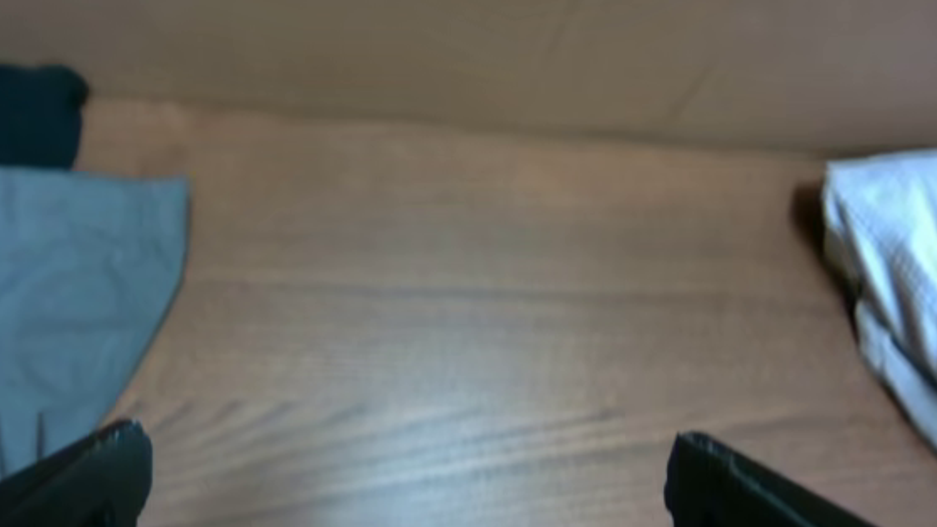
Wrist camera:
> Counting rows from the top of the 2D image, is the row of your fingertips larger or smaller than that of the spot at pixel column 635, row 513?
Smaller
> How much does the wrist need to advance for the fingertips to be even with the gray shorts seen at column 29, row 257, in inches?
10.2 inches
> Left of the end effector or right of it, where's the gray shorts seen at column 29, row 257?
Left
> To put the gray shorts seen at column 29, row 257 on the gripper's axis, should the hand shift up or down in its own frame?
Down
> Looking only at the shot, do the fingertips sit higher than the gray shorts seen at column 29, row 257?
No
